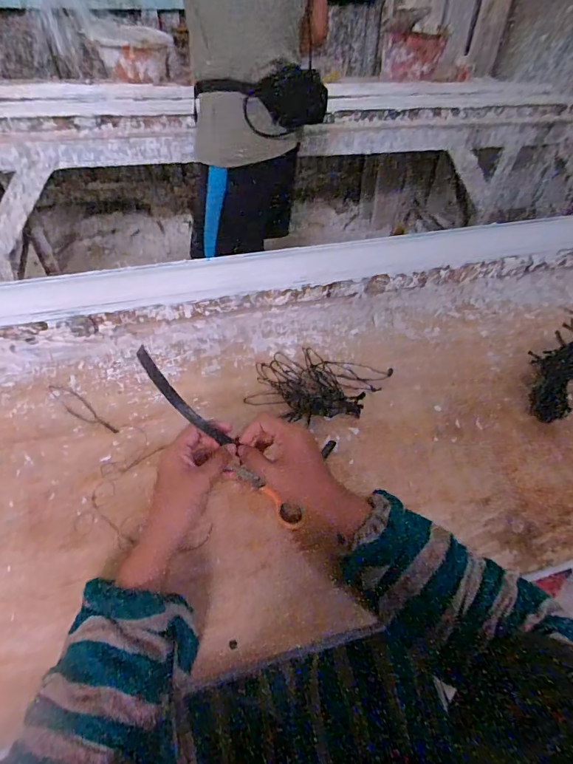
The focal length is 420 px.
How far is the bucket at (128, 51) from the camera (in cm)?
139.6
